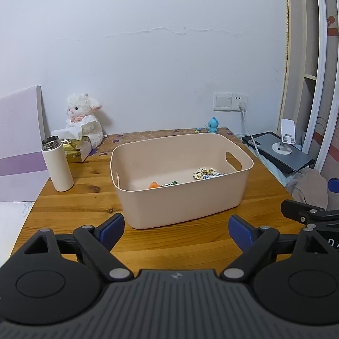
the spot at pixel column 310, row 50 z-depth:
65.7 centimetres.
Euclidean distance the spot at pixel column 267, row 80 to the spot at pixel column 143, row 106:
61.5 centimetres.
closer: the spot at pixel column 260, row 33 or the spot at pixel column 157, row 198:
The spot at pixel column 157, row 198.
